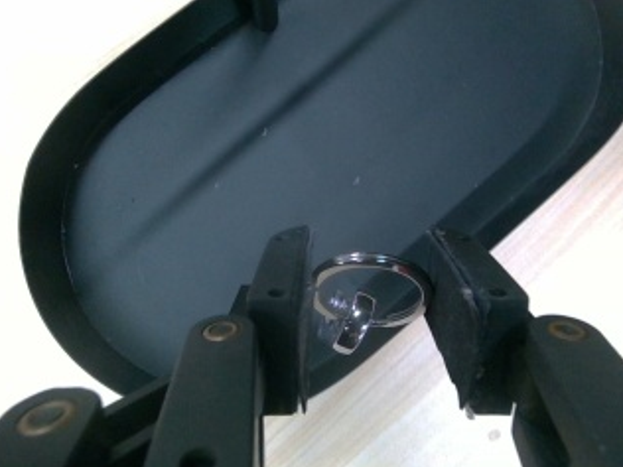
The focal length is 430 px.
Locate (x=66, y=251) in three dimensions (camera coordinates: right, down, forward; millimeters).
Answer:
(-108, 8, 192)

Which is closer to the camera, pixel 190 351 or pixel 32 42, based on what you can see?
pixel 190 351

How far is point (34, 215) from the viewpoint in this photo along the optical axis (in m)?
0.170

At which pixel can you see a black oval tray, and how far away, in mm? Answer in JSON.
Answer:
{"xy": [44, 205], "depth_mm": 177}

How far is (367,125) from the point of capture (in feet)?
0.672

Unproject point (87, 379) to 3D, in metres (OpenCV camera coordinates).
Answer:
(-0.098, 0.064, 0.191)

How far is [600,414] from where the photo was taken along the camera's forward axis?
0.051 m

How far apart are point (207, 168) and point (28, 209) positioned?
7.1 cm

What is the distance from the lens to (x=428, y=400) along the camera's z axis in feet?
0.666

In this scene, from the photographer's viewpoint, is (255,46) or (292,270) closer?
(292,270)

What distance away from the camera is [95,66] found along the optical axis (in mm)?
196

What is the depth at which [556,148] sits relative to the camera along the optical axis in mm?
212

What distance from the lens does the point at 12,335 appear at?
0.622 feet

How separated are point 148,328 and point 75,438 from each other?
151 mm

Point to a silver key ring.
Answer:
(401, 266)

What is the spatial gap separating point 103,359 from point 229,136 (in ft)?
0.362

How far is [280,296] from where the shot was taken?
0.077m

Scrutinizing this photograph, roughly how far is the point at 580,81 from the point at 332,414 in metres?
0.209
